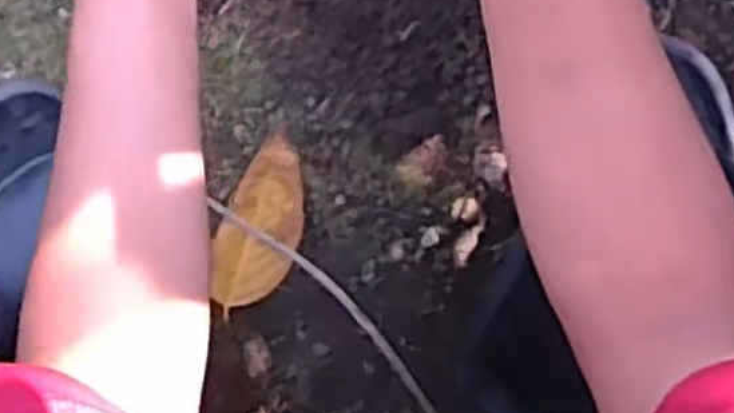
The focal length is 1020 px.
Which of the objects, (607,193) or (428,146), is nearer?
(607,193)

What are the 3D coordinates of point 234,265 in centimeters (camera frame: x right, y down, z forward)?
(-8.8, 3.9, 67.5)

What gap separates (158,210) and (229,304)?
0.920 ft

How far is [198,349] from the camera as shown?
0.427m

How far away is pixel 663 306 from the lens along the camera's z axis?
1.295 ft

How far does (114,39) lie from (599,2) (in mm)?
186

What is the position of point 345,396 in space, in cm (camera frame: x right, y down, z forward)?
(-1.5, 12.9, 70.4)

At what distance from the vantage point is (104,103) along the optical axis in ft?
1.319

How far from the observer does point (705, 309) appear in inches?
15.63

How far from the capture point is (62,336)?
0.392 meters

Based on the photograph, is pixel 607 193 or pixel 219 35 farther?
pixel 219 35

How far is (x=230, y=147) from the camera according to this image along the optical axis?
660 millimetres

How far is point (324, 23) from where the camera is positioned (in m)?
0.647

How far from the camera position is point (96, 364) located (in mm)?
389

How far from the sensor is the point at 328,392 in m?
0.703

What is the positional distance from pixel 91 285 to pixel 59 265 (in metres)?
0.016

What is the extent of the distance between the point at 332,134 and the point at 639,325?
12.15 inches

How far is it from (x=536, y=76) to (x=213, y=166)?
32.9cm

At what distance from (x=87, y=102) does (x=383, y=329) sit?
34.2 cm

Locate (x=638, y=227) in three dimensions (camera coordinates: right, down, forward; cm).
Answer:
(9.9, 0.7, 38.9)
